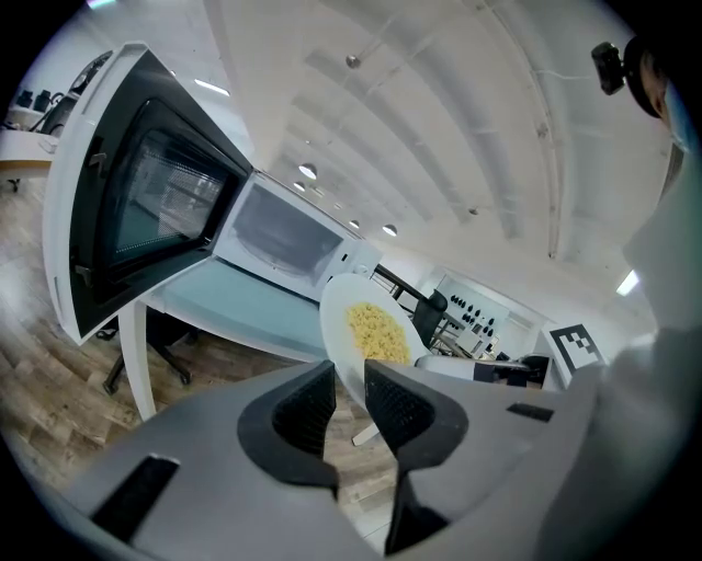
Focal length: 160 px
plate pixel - (338,319)
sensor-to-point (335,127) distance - 3.156 meters
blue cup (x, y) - not in view
